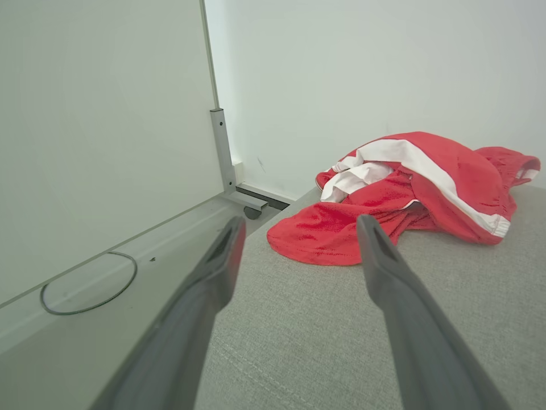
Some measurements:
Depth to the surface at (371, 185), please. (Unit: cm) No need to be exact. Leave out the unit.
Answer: 35
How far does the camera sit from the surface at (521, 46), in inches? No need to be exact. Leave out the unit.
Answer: 20
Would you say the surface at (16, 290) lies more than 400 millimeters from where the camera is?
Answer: Yes
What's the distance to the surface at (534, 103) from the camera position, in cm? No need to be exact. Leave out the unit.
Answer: 51
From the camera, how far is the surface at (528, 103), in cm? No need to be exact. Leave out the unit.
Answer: 52
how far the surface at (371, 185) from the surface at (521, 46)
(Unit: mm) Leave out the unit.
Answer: 491
